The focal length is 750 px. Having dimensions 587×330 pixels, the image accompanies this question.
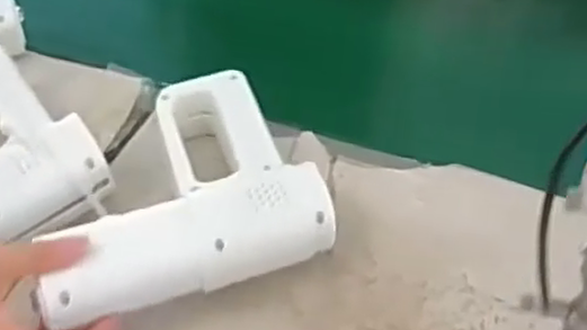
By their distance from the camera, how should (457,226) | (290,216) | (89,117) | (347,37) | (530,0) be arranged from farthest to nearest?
(347,37) → (530,0) → (89,117) → (457,226) → (290,216)

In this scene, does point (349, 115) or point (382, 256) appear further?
point (349, 115)

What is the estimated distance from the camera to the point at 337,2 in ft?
3.518

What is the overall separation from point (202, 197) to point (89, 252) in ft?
0.292

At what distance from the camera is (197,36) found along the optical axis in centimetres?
113.6

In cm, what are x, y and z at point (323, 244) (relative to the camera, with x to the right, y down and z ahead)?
(2.2, 5.8, 55.7)

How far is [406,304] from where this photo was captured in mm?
566

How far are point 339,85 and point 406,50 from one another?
115 millimetres

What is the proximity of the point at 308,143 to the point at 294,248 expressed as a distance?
0.447 ft

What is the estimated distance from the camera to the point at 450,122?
1.060 meters

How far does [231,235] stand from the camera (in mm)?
525

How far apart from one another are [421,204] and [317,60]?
1.750 ft

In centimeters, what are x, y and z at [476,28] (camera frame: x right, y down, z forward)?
(24.9, -18.6, 101.4)

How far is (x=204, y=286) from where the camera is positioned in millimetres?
529

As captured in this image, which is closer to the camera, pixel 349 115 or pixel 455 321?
pixel 455 321

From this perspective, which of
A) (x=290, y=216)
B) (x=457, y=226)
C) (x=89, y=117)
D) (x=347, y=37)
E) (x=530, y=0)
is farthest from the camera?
(x=347, y=37)

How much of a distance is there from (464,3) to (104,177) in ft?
2.016

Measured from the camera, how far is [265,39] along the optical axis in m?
1.122

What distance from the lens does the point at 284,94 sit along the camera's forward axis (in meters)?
1.137

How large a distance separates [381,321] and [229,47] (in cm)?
67.1

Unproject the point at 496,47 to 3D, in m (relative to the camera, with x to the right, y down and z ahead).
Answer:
(0.276, -0.159, 1.011)

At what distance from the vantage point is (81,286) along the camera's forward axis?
1.619 ft

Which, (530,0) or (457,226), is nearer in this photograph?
(457,226)
